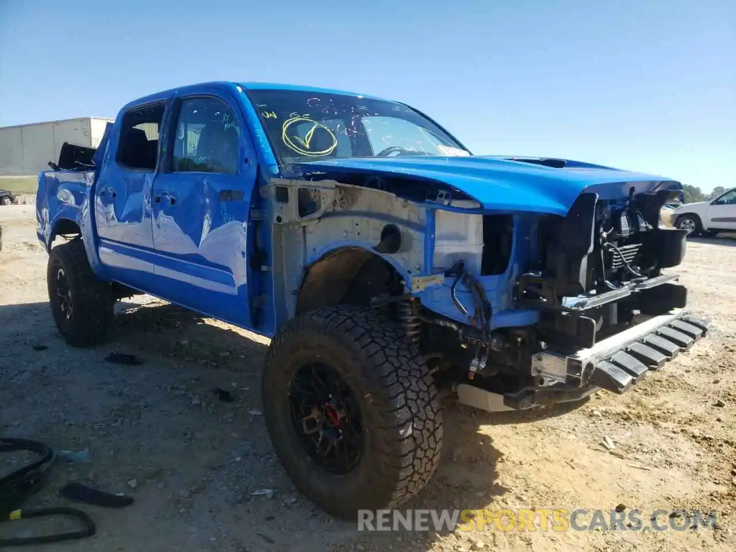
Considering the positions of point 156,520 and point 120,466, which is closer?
point 156,520

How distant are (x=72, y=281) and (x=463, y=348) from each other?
3801 mm

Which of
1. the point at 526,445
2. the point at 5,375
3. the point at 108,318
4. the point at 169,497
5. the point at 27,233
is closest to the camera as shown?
the point at 169,497

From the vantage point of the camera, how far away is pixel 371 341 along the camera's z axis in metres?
2.46

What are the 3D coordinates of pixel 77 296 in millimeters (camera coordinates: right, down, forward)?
(-2498, 181, 4961)

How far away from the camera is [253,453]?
3277mm

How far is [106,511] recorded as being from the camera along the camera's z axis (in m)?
2.71

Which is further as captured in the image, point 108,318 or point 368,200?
point 108,318

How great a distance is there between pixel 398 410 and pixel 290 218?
1.17 metres

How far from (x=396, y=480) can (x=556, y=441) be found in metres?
1.47

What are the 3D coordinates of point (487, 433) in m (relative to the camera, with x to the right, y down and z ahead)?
(0.74, 0.97, 3.54)

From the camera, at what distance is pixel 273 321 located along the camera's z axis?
10.7ft

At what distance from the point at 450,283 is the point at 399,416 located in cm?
58

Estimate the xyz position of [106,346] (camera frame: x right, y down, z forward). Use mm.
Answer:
(-2350, 633, 5180)

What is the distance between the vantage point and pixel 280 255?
10.2 ft

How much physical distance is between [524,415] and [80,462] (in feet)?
8.70

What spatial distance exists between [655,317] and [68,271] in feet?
15.1

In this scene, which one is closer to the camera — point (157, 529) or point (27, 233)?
point (157, 529)

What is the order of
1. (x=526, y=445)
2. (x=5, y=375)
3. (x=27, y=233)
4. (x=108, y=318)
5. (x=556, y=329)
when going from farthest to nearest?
(x=27, y=233)
(x=108, y=318)
(x=5, y=375)
(x=526, y=445)
(x=556, y=329)

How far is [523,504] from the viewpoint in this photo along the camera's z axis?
2803mm

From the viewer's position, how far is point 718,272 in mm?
9273

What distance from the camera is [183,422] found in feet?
12.1

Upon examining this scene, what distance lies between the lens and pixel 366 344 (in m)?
2.45
